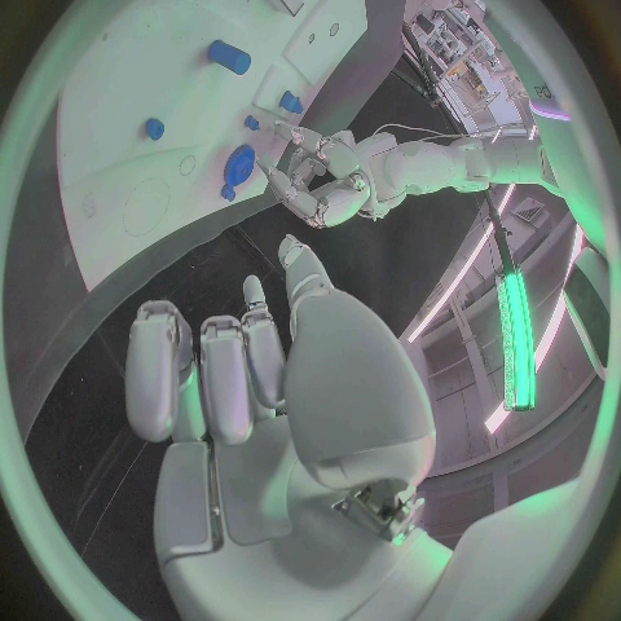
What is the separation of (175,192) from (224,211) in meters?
0.152

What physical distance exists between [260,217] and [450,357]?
287.2cm

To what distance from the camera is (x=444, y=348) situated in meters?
2.195

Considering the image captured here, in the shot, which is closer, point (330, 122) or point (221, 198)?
point (221, 198)

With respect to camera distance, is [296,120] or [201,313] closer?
[296,120]

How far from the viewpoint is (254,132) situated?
8.48 inches

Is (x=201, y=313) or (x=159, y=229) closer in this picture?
(x=159, y=229)

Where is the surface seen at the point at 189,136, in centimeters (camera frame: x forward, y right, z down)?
(12.9, -12.4, -15.1)

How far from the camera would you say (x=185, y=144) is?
0.132m

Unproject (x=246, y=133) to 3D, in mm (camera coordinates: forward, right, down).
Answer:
(204, -87, -212)

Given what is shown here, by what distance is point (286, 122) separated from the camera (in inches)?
10.14

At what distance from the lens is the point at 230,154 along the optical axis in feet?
0.692

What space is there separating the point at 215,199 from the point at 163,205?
109 mm

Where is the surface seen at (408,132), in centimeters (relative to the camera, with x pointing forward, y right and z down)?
(48.0, 41.1, -56.1)

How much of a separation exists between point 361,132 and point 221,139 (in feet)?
1.986

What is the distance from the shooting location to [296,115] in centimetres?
26.3

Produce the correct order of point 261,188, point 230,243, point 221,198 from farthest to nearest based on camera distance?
point 230,243 > point 261,188 > point 221,198

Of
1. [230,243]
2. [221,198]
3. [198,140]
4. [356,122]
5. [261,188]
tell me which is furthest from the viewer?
[230,243]

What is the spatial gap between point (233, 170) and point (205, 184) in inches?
1.86

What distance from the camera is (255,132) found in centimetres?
21.8

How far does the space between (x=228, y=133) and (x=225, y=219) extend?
0.594 ft

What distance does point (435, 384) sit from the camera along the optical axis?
7.067 ft

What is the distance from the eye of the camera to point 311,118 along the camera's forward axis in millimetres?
311
